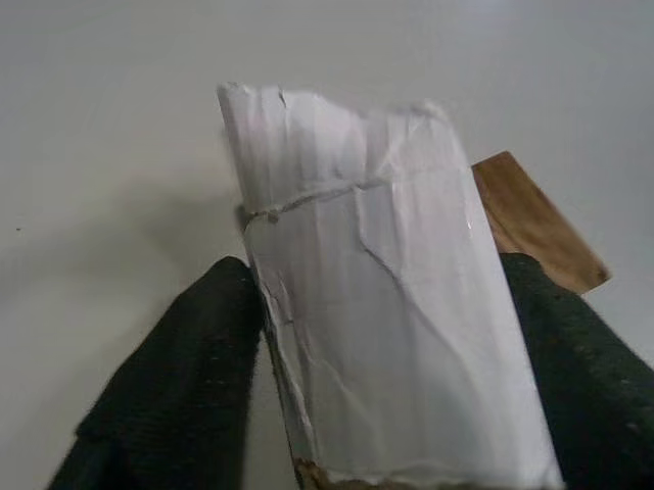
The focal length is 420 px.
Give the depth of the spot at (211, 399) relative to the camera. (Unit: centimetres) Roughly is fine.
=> I'd estimate 6 cm.
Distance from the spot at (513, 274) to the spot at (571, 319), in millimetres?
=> Close to 14 mm.
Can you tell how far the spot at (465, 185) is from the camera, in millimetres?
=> It's about 71 mm away.
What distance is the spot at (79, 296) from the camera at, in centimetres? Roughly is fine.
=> 11 cm.
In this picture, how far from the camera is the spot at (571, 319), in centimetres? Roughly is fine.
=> It's 7 cm away.
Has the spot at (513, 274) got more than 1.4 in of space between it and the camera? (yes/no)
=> Yes
